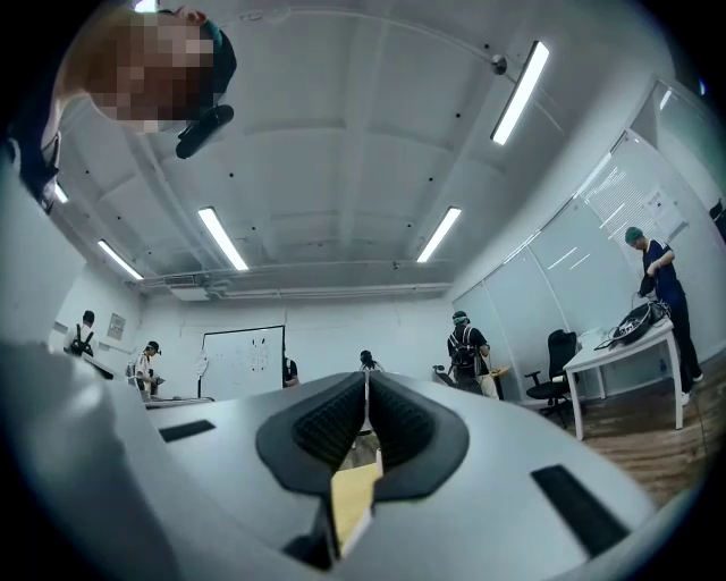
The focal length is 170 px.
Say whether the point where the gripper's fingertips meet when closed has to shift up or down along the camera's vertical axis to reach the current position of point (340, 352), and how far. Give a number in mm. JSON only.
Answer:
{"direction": "down", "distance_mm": 1300}

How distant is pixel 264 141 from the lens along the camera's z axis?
1.75 meters

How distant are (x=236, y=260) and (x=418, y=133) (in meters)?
3.47

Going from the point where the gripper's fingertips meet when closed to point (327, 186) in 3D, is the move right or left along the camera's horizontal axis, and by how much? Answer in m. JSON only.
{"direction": "left", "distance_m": 0.664}

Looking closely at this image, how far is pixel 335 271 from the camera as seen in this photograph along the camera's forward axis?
438.4 centimetres

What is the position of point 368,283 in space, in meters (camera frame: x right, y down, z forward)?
(0.033, -0.159, 4.419)

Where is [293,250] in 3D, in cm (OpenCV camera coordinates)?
(-174.2, -92.6, 383.3)

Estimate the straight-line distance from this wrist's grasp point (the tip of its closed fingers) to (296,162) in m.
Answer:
3.03

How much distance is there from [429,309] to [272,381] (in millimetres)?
3881

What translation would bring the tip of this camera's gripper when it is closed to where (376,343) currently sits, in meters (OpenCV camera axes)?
(0.213, 1.158, 3.639)

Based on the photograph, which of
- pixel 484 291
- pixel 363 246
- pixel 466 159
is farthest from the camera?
pixel 363 246

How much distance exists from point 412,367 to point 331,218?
11.836ft

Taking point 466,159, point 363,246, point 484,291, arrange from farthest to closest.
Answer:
point 363,246 > point 484,291 > point 466,159

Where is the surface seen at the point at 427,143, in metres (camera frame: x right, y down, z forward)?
(0.934, -2.262, 2.113)

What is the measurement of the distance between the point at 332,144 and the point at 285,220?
5.559ft

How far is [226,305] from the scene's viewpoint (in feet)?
11.59

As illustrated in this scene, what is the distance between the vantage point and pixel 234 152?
172.8 centimetres

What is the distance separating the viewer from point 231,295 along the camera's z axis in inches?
125.56

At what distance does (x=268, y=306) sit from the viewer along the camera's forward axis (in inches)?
146.75

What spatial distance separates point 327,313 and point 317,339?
0.65 metres

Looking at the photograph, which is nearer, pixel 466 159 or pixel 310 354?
pixel 466 159

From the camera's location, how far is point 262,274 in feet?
11.94

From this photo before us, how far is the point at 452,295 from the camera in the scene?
4269mm

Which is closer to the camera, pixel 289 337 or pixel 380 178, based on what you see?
pixel 380 178

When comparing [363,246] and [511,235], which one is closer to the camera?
[511,235]

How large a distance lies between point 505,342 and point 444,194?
2.96 meters

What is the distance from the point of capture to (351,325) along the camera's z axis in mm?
3863
